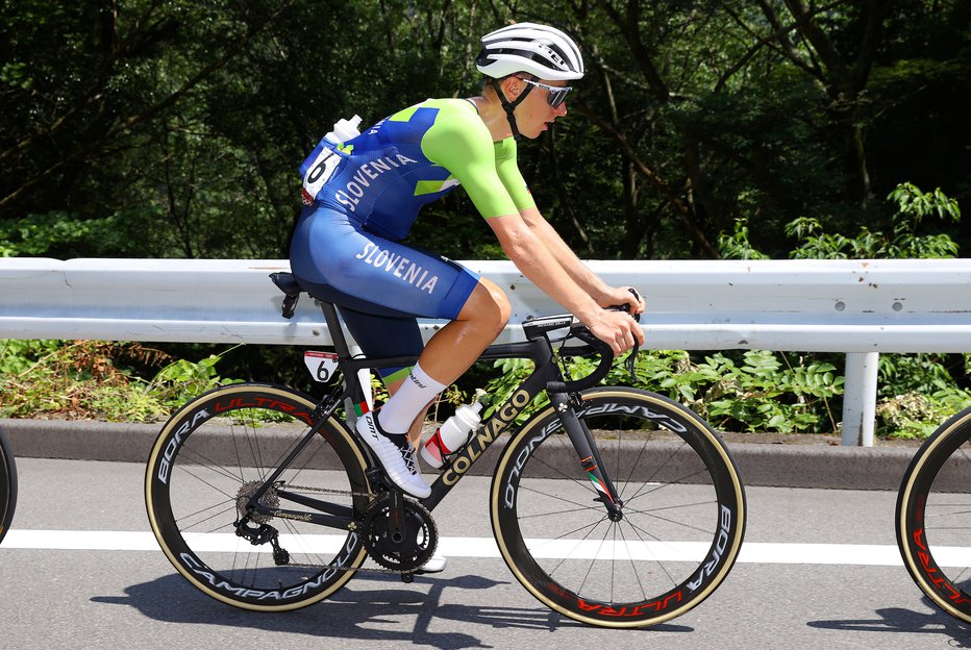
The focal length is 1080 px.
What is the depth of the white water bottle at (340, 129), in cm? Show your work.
Opposite edges: (324, 138), (362, 119)
Physical size ≈ 14.0 cm
Size in the image = √((362 − 324)² + (138 − 119)²) = 42 px
Depth = focal length × physical size / size in the image = 1080 × 14.0 / 42 = 360.0 cm
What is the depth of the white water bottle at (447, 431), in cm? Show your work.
Opposite edges: (481, 404), (425, 462)
Physical size ≈ 27.0 cm
Size in the image = √((481 − 425)² + (462 − 404)²) = 81 px
Depth = focal length × physical size / size in the image = 1080 × 27.0 / 81 = 360.0 cm
